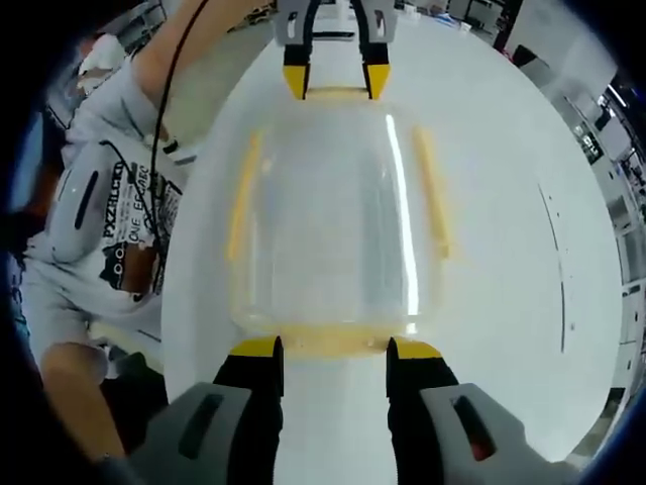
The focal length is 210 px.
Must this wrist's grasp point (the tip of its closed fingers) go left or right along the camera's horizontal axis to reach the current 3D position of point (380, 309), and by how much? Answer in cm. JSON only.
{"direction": "right", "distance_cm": 2.8}

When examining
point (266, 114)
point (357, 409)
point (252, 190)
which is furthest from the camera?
point (266, 114)

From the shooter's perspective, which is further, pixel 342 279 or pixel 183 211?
pixel 183 211

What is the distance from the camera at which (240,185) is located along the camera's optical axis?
21.5 centimetres

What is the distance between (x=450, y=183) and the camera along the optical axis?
228mm

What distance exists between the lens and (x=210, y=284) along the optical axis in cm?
19.1

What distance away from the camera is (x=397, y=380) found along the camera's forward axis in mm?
68

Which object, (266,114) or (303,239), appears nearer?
(303,239)

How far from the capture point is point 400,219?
0.680ft

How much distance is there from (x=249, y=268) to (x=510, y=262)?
29.5 cm

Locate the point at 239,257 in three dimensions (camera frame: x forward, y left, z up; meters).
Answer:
(0.189, 0.091, -0.010)

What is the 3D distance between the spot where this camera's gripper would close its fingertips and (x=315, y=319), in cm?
5.4

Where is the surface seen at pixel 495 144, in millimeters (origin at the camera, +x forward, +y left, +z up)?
(258, -273, 173)

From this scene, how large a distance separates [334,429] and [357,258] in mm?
173

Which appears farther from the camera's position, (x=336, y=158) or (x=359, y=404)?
(x=336, y=158)

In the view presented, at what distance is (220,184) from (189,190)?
0.05 m

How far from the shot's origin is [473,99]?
30.0 cm

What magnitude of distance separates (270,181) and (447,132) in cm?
26.3

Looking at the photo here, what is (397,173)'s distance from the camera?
22.7 cm

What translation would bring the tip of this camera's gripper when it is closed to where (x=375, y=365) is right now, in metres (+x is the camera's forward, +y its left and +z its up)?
(0.042, -0.026, -0.052)

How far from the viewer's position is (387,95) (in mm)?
280

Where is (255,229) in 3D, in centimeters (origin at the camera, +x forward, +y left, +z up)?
(19.7, 7.7, 1.6)

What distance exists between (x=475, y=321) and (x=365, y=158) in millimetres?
219

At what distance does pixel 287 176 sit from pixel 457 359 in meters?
0.26

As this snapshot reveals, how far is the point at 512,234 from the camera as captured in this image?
209mm

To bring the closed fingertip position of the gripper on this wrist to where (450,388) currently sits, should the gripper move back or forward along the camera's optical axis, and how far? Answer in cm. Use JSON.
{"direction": "back", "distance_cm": 7.3}

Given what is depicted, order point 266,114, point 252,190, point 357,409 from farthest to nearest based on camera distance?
point 266,114, point 252,190, point 357,409
